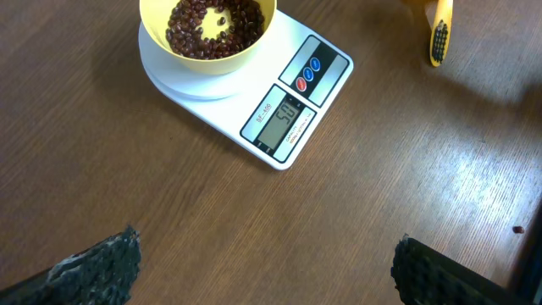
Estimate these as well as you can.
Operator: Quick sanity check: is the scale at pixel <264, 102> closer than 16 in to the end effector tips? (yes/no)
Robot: yes
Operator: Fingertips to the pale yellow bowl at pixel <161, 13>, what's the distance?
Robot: Distance is 10.2 in.
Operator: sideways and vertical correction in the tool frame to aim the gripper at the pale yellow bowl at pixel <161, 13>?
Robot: Go 4.2 in to the left and 3.1 in up.
